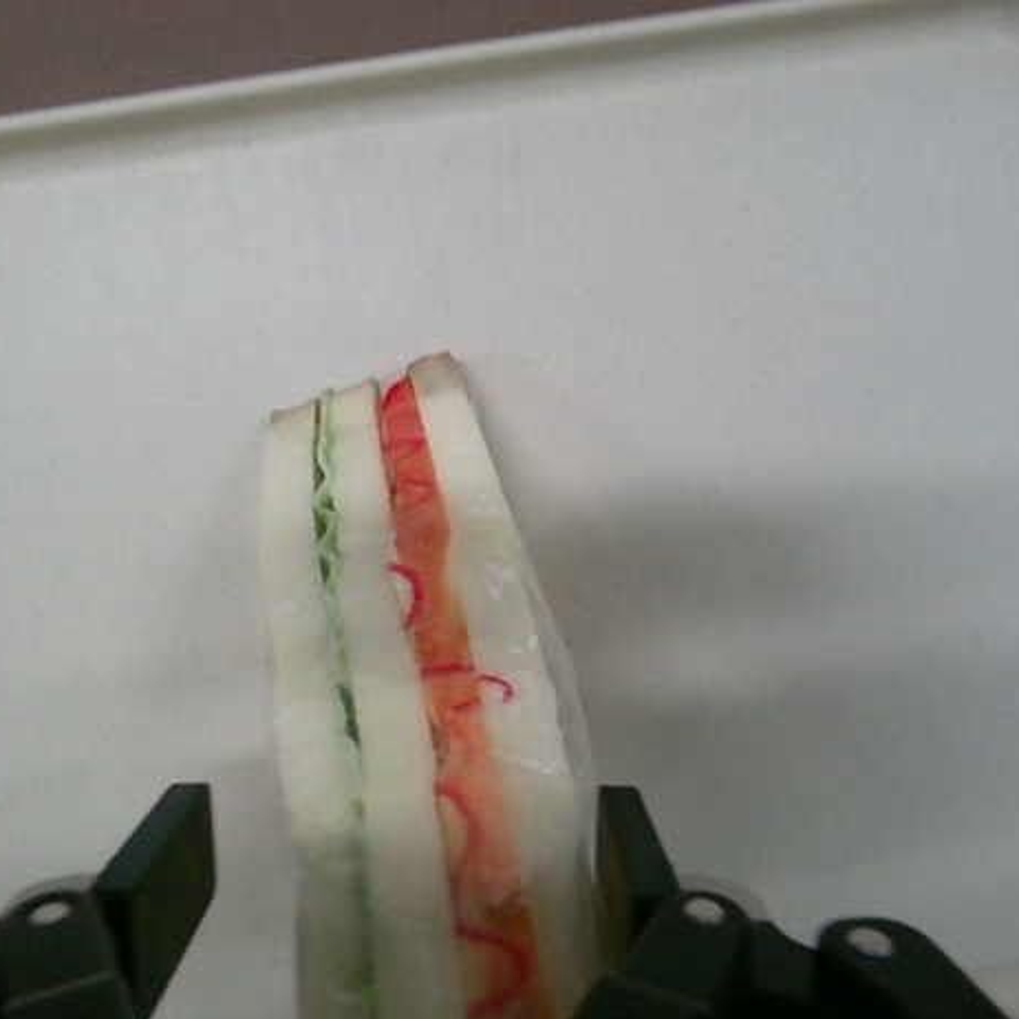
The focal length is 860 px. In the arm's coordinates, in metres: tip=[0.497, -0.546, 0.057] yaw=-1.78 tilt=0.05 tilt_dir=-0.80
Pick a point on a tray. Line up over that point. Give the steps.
Tray: pixel (792, 285)
Where the gripper would land: (410, 814)
Error right in the image ≈ 0.092 m
Error up in the image ≈ 0.106 m
Image right, in the arm's axes = (cos(yaw), sin(yaw)) = (cos(-1.78), sin(-1.78)) = (-0.208, -0.978)
Image up, in the arm's axes = (-sin(yaw), cos(yaw)) = (0.978, -0.208)
Move = error right · image right + error up · image up = 0.092 · (-0.208, -0.978) + 0.106 · (0.978, -0.208) = (0.085, -0.112) m
Target = tip + move = (0.497, -0.546) + (0.085, -0.112) = (0.582, -0.658) m
Distance to move = √(0.085² + (-0.112)²) = 0.141 m
Lined up already (within 0.02 m)? 0.141 ≥ 0.02, so no
